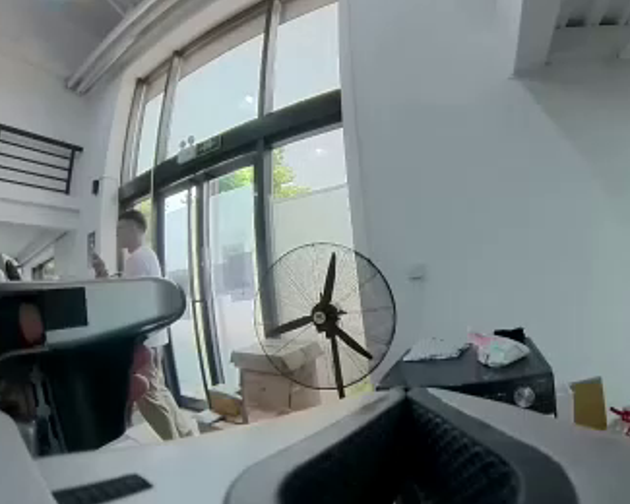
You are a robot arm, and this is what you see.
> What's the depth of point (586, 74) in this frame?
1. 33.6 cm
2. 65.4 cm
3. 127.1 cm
3. 127.1 cm
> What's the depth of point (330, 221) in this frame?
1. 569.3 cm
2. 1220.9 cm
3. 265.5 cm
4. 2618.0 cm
3. 265.5 cm
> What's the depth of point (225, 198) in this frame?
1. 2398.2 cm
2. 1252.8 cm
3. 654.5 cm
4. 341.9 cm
4. 341.9 cm
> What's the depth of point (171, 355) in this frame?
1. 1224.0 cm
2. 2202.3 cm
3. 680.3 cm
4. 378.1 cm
4. 378.1 cm
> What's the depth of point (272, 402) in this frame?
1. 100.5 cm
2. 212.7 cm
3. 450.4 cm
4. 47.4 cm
2. 212.7 cm
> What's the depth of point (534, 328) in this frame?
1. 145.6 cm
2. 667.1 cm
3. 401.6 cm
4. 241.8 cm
1. 145.6 cm
